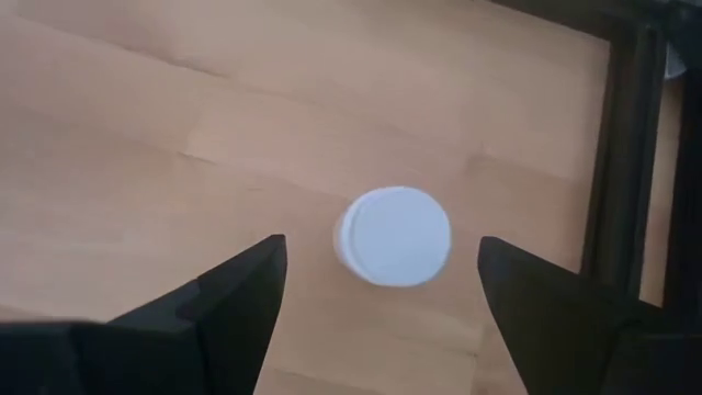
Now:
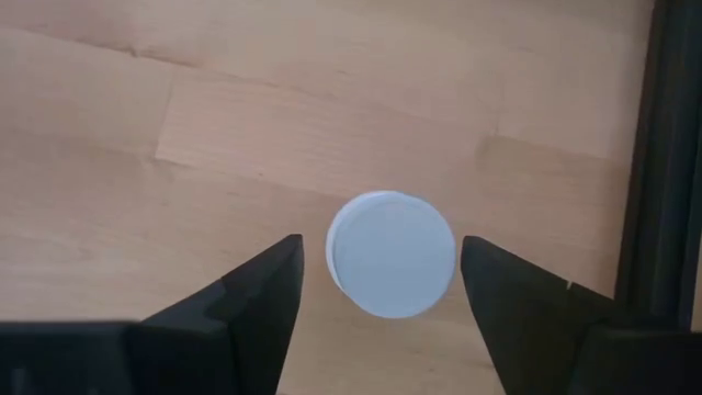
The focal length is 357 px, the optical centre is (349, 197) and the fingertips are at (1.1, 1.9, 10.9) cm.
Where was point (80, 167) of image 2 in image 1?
[118, 158]
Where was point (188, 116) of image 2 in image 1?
[216, 120]
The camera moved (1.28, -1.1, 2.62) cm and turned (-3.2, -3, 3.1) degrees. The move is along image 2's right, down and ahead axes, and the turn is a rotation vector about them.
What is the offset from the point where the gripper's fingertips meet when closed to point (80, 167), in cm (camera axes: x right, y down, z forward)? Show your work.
In image 1: (118, 158)
Lens distortion: small
Without the rotation = (118, 158) rotated by (3.2, 3, -3.1) degrees = (140, 151)
Disparity in x = 140 - 80 = 60 px
Pixels from centre = 140 - 349 = -209 px
Depth = (focal length · move right - pixels from centre · move ahead) / disparity = (357 · 1.28 - (-209) · 2.62) / 60 = (456.96 - (-547.58)) / 60 = 1004.54 / 60 = 16.7 cm
Right of the camera = (x - centre x) · depth / focal length = (80 - 349) · 16.7 / 357 = -12.6 cm
Down from the camera = (y - centre y) · depth / focal length = (167 - 197) · 16.7 / 357 = -1.4 cm
Offset = (right, down, depth) - fingertips = (-12.6, -1.4, 16.7) - (1.1, 1.9, 10.9) = (-13.7, -3.3, 5.8) cm
Between the fingers? no
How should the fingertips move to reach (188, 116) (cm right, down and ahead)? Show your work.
In image 1: (216, 120)
Lens distortion: small
Without the rotation = (216, 120) rotated by (3.2, 3, -3.1) degrees = (231, 107)
Disparity in x = 231 - 188 = 43 px
Pixels from centre = 231 - 349 = -118 px
Depth = (focal length · move right - pixels from centre · move ahead) / disparity = (357 · 1.28 - (-118) · 2.62) / 43 = (456.96 - (-309.16)) / 43 = 766.12 / 43 = 17.8 cm
Right of the camera = (x - centre x) · depth / focal length = (188 - 349) · 17.8 / 357 = -8.0 cm
Down from the camera = (y - centre y) · depth / focal length = (116 - 197) · 17.8 / 357 = -4.0 cm
Offset = (right, down, depth) - fingertips = (-8.0, -4.0, 17.8) - (1.1, 1.9, 10.9) = (-9.1, -5.9, 6.9) cm
Between the fingers? no
